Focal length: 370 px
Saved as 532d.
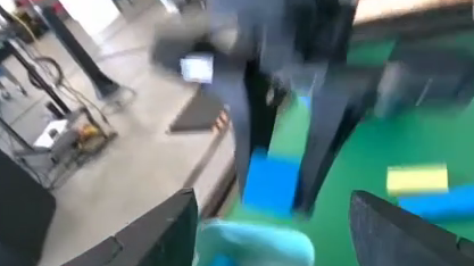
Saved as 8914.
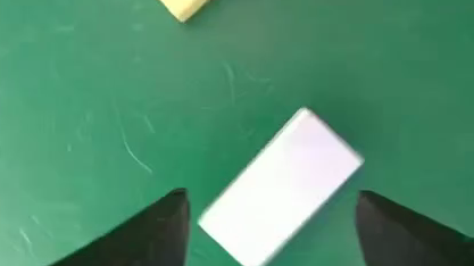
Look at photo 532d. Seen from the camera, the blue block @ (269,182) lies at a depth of 21.0 cm.
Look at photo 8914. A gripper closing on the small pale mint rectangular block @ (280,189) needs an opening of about 3.0 cm.
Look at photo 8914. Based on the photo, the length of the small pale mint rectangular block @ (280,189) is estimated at 6.0 cm.
